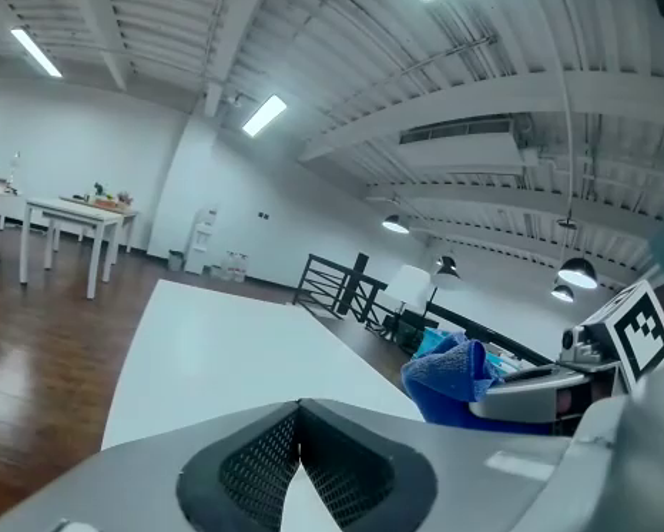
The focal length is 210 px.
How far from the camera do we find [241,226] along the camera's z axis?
3.807m

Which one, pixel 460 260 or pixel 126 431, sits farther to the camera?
pixel 460 260

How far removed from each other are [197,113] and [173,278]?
109.24 inches

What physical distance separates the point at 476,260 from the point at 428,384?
5.942 m

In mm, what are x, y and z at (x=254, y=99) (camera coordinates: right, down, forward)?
(-1071, -2593, 2731)

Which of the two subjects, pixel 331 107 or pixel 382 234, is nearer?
pixel 331 107

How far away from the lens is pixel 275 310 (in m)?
0.773

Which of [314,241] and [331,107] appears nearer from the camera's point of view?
[331,107]

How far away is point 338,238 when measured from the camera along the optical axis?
5134 mm

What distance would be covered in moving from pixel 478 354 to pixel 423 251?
6533 millimetres

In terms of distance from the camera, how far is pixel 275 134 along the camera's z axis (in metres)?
3.762

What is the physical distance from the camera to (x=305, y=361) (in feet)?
1.605

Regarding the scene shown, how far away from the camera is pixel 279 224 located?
426.3 cm

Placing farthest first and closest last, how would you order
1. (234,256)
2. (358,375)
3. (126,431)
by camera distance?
(234,256)
(358,375)
(126,431)

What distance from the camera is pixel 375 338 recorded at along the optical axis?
939mm

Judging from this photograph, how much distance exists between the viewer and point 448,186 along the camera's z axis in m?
3.665

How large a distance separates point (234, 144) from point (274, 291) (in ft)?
9.600

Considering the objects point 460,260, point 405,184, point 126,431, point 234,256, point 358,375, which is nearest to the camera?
point 126,431

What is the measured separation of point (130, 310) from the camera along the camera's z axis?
1406mm

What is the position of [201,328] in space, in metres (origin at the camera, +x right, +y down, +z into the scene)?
(-0.299, 0.144, 0.425)

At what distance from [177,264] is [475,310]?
6.269 metres

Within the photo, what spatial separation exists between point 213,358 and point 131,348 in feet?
0.498

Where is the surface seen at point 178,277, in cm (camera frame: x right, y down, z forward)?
(-229.0, 13.9, 272.3)
